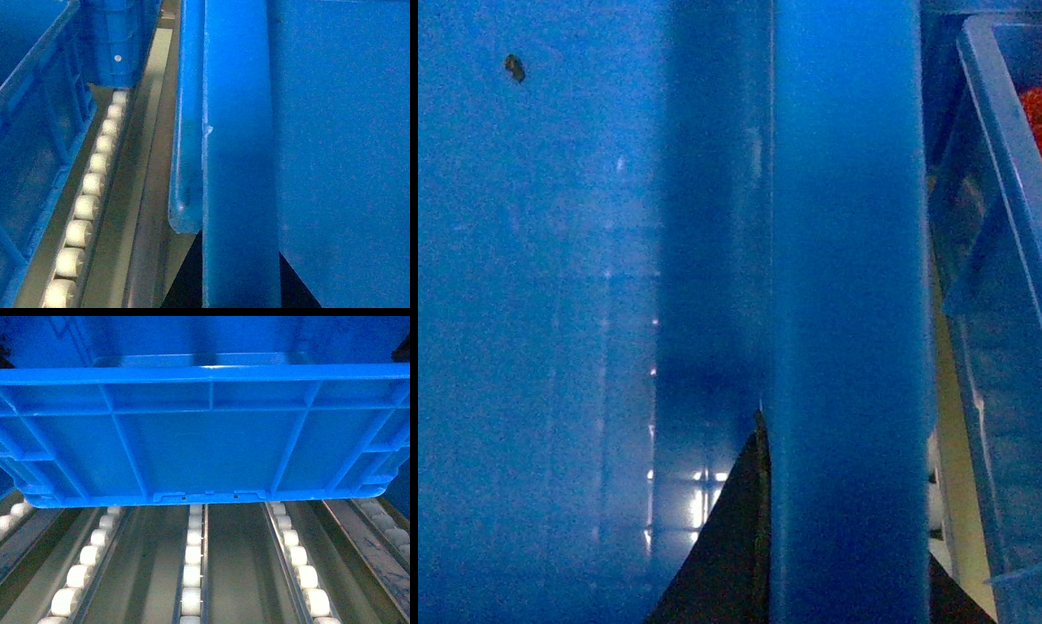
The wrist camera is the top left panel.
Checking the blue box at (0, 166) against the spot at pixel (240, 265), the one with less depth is the spot at pixel (240, 265).
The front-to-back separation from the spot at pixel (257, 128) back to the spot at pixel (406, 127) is 0.187 metres.
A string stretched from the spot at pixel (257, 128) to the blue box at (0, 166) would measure 0.285 metres.
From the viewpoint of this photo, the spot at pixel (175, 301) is 0.070 metres away.
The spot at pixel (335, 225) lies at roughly 0.230 metres from the camera.
